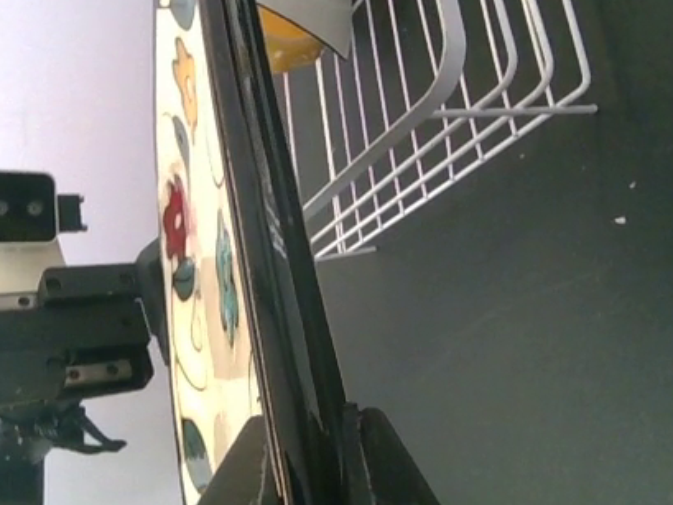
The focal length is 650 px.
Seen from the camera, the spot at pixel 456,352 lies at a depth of 43.1 cm.
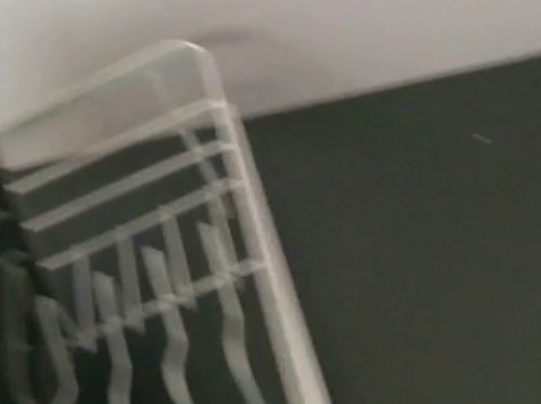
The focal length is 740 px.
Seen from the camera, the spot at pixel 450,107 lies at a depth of 43.8 cm.
